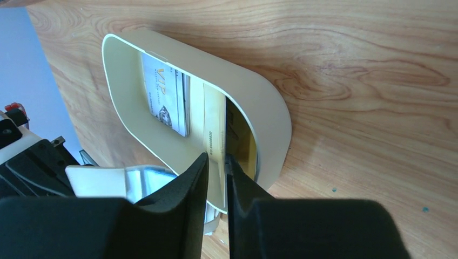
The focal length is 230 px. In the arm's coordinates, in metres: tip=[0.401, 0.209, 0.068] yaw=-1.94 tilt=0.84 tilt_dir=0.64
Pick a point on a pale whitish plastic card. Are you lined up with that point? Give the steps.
Pale whitish plastic card: at (164, 99)
Where the gripper would land if lowered vertically: (251, 139)
Error right in the picture ~ -0.106 m
Error up in the picture ~ 0.007 m
Picture right, in the arm's axes = (cos(yaw), sin(yaw)) = (cos(-1.94), sin(-1.94)) = (-0.361, -0.933)
Picture up, in the arm's axes = (-sin(yaw), cos(yaw)) = (0.933, -0.361)
Move = error right * picture right + error up * picture up = -0.106 * (-0.361, -0.933) + 0.007 * (0.933, -0.361) = (0.045, 0.096) m
New position = tip + move = (0.401, 0.209) + (0.045, 0.096) = (0.446, 0.305) m
Distance to move = sqrt(0.045**2 + 0.096**2) = 0.106 m
Lined up (within 0.02 m)? 0.106 >= 0.02, so no
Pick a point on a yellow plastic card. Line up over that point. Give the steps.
Yellow plastic card: at (214, 130)
Where the gripper would land if lowered vertically: (251, 139)
Error right in the picture ~ -0.032 m
Error up in the picture ~ -0.001 m
Picture right, in the arm's axes = (cos(yaw), sin(yaw)) = (cos(-1.94), sin(-1.94)) = (-0.361, -0.933)
Picture up, in the arm's axes = (-sin(yaw), cos(yaw)) = (0.933, -0.361)
Move = error right * picture right + error up * picture up = -0.032 * (-0.361, -0.933) + (-0.001) * (0.933, -0.361) = (0.011, 0.030) m
New position = tip + move = (0.401, 0.209) + (0.011, 0.030) = (0.412, 0.239) m
Distance to move = sqrt(0.011**2 + 0.030**2) = 0.032 m
Lined up before moving (within 0.02 m)? 0.032 >= 0.02, so no
